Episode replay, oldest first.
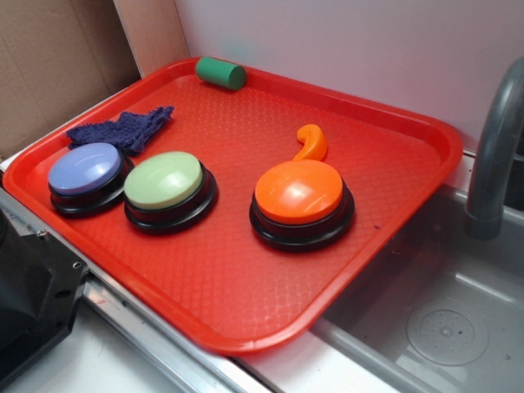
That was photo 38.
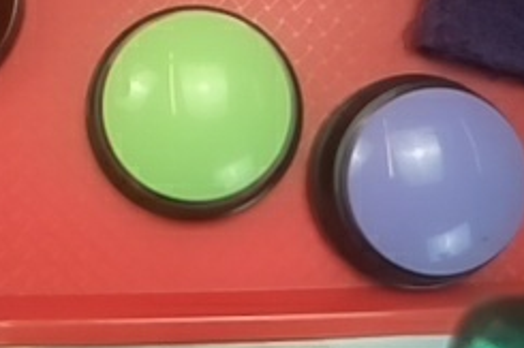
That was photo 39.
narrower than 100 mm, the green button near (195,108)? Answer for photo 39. yes
